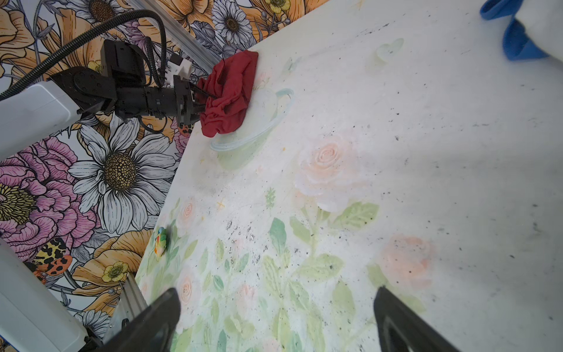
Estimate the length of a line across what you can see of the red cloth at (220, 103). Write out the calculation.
Physical size ≈ 20.2 cm
Opposite edges: (215, 133), (230, 56)
Apparent size = √((230 - 215)² + (133 - 56)²) = 78 px
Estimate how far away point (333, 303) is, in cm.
21.5
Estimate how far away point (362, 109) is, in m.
0.269
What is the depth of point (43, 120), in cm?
30.0
